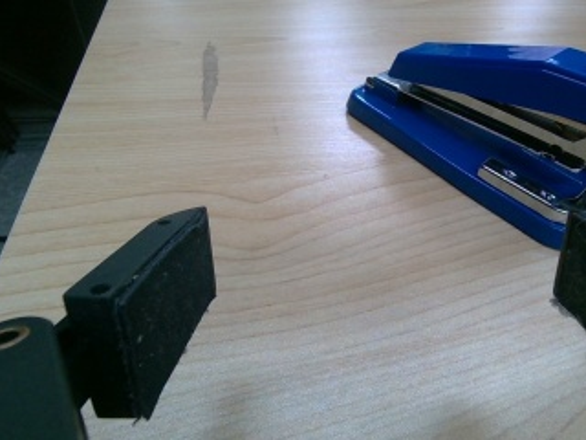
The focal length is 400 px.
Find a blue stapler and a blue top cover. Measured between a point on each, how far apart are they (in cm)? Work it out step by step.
Blue stapler: at (520, 118), depth ≈ 16.9 cm
Blue top cover: at (561, 81), depth ≈ 14.4 cm
Gap across the image ≈ 0.8 cm
Depth gap = 16.9 - 14.4 = 2.5 cm
Total distance = sqrt(gap across the image^2 + depth gap^2) = sqrt(0.8^2 + 2.5^2) = 2.6 cm
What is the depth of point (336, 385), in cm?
11.7
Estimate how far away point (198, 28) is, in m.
0.278
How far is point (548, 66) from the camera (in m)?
0.146
